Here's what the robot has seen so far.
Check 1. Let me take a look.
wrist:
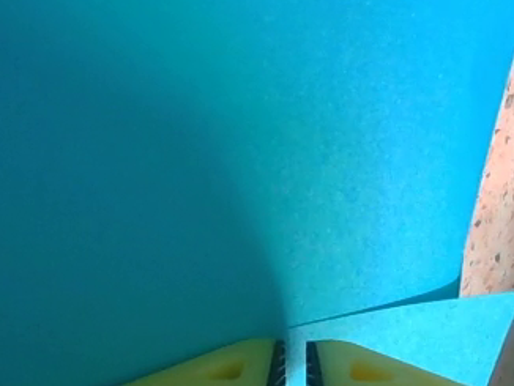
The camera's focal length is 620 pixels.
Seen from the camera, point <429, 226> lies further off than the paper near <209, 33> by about 4.7 centimetres.
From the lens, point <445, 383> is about 7.5 centimetres away.
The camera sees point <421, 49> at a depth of 10.2 centimetres.
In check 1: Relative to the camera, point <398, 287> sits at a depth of 12.0 centimetres.
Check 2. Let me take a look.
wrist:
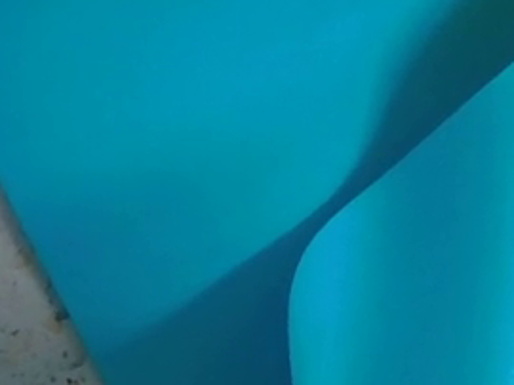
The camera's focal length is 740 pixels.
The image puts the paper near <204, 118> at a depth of 9.6 centimetres.
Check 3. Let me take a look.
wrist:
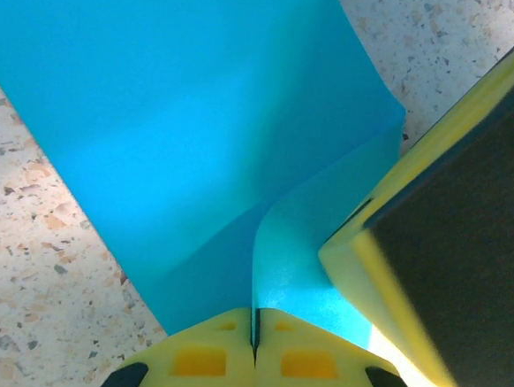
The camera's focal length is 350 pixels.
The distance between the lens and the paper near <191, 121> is 9.4 centimetres.
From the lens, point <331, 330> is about 9.9 centimetres away.
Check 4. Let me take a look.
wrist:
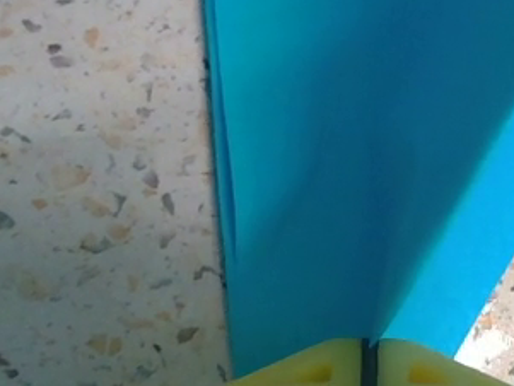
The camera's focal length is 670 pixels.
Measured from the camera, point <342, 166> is 10.4 centimetres away.
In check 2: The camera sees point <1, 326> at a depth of 9.1 centimetres.
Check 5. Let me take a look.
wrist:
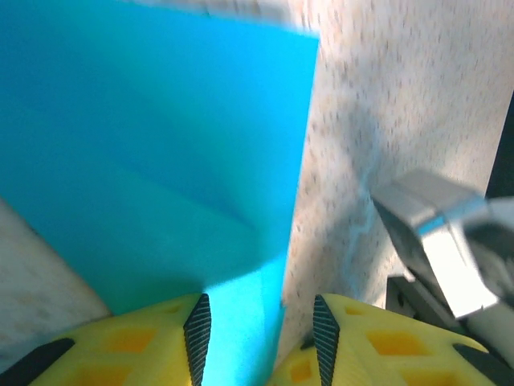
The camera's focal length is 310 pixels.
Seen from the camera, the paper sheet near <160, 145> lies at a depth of 7.3 centimetres.
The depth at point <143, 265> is 7.8 centimetres.
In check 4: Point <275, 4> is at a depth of 10.4 centimetres.
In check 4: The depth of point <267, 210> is 10.2 centimetres.
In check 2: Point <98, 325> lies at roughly 9.2 centimetres from the camera.
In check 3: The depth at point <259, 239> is 9.6 centimetres.
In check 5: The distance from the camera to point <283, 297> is 12.8 centimetres.
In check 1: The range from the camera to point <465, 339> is 14.8 centimetres.
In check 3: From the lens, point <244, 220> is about 9.6 centimetres away.
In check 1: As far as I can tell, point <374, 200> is 10.6 centimetres from the camera.
